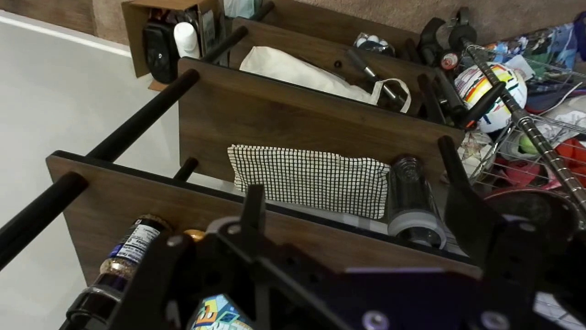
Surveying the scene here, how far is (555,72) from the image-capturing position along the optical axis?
1.165 metres

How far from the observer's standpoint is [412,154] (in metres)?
0.756

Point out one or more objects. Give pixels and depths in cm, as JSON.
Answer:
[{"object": "checkered cloth", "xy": [311, 178], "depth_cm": 82.2}, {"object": "grey shaker bottle", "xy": [407, 201], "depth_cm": 66.0}]

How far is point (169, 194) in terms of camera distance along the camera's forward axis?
407mm

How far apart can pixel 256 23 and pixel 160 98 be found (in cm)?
53.7

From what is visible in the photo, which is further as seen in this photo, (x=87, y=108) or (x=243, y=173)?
(x=87, y=108)

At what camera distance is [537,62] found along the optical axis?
1.180 meters

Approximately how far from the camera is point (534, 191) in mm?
679

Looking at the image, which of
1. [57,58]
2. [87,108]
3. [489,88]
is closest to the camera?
[489,88]

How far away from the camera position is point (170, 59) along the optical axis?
134.0 centimetres

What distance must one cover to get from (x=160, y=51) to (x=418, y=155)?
1077 millimetres

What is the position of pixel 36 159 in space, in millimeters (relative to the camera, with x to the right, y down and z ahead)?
(-813, -19, 1056)

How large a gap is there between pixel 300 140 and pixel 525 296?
69.7cm

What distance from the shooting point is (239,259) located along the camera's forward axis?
0.342 ft

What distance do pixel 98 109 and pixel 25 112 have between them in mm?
221

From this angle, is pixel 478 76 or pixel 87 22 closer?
pixel 478 76

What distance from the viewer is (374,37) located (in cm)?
138.1

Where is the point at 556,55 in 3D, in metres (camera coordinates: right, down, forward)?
(0.941, -0.397, 1.213)
